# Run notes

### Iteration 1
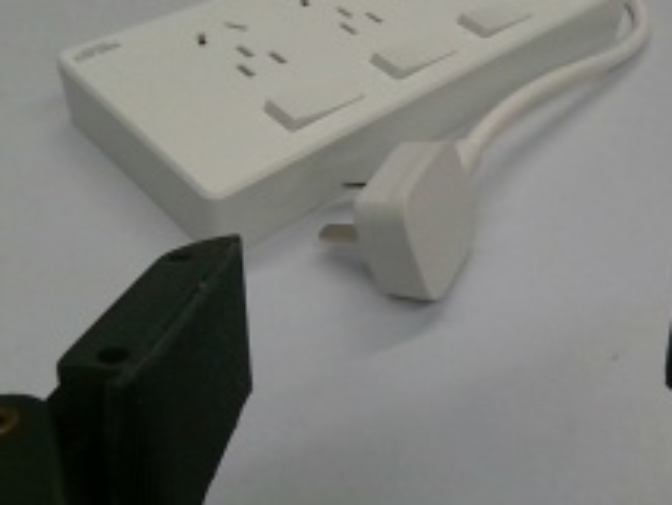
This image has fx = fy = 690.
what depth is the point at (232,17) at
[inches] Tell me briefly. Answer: About 9.8 inches from the camera.

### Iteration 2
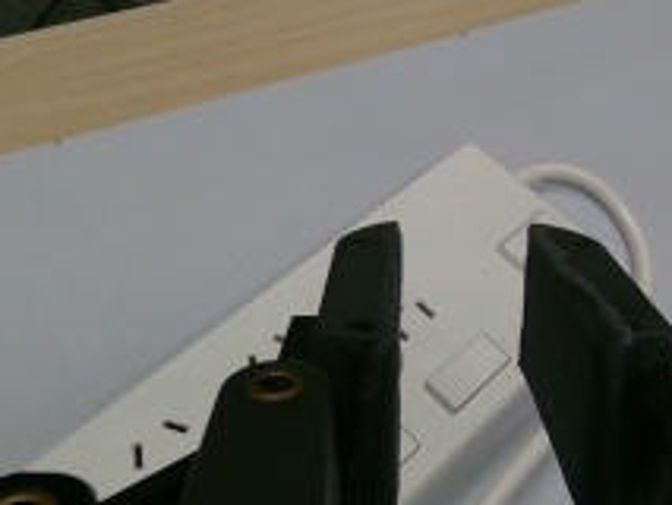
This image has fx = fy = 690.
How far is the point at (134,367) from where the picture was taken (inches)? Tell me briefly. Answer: Roughly 10.0 inches.
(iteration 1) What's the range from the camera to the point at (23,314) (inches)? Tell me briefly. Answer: I'd say 7.5 inches.
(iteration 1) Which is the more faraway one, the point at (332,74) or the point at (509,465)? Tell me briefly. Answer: The point at (332,74) sits farther back.

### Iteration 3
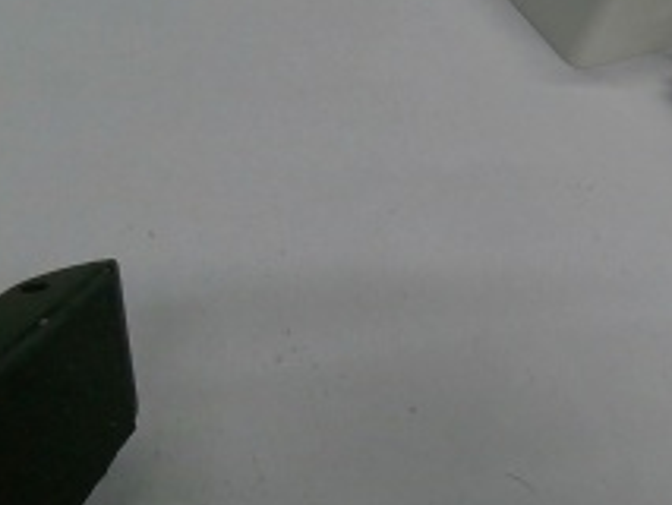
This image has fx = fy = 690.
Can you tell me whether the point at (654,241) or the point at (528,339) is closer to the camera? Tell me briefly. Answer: The point at (528,339) is the nearer one.
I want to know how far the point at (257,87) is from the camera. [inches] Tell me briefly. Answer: 6.2 inches from the camera.
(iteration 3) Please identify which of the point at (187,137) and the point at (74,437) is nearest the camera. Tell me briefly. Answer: It's the point at (74,437).
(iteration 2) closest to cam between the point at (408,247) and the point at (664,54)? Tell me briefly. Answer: The point at (408,247) is the nearer one.
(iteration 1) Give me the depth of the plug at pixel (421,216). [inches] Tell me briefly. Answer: 6.9 inches from the camera.
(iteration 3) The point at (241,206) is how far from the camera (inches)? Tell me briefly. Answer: 5.4 inches from the camera.
